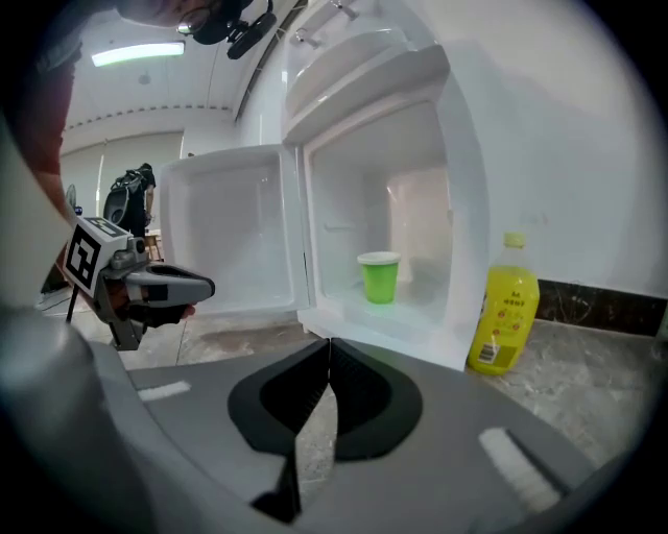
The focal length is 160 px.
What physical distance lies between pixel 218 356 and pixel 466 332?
1.283 feet

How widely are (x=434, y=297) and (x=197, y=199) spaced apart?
1.680ft

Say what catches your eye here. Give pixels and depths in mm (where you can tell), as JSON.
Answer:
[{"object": "cup", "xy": [378, 277], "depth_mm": 242}, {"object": "yellow bottle", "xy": [503, 316]}]

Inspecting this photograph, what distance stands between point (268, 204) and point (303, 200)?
77 millimetres

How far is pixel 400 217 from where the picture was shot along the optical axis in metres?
0.34

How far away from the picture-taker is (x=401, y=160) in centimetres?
28.9

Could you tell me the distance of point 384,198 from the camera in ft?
1.15

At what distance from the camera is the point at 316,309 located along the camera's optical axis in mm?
320

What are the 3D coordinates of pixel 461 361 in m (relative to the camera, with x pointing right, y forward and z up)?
(0.156, 0.135, -0.119)

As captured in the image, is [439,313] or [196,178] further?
[196,178]

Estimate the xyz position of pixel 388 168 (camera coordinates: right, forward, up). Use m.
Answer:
(0.138, 0.326, 0.217)

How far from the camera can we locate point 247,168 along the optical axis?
28.8 centimetres

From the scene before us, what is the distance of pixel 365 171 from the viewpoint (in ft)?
1.17

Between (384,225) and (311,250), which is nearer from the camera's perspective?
(311,250)

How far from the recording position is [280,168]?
278 mm

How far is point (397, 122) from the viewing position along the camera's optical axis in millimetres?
179

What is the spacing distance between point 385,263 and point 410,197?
18.8 centimetres
